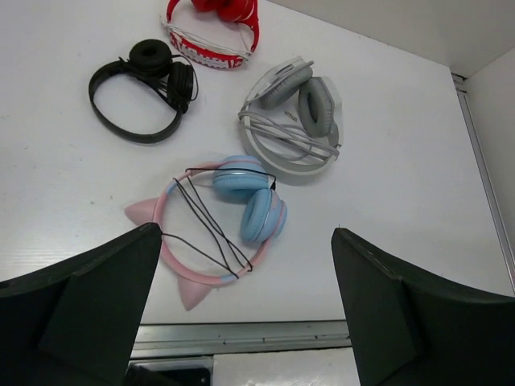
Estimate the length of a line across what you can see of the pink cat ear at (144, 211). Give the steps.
Actual size: about 3.8 cm
Opposite edges: (128, 217), (154, 208)
Size in the image = sqrt((154 - 128)^2 + (217 - 208)^2) = 28 px
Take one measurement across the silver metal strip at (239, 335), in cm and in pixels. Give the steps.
Actual size: about 4.0 cm
Opposite edges: (239, 323), (241, 352)
Size in the image = sqrt((241 - 239)^2 + (352 - 323)^2) = 29 px
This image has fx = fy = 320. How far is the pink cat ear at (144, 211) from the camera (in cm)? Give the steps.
Distance from the camera = focal length * actual size / size in the image = 320 * 3.8 / 28 = 43.4 cm
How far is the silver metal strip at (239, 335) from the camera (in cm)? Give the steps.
Distance from the camera = focal length * actual size / size in the image = 320 * 4.0 / 29 = 44.1 cm
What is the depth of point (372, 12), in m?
0.759
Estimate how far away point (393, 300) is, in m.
0.084
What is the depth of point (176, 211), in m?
0.487
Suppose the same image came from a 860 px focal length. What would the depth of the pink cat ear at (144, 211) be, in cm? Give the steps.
Distance from the camera = focal length * actual size / size in the image = 860 * 3.8 / 28 = 116.7 cm
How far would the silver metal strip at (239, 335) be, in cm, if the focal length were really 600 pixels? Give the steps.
Distance from the camera = focal length * actual size / size in the image = 600 * 4.0 / 29 = 82.8 cm
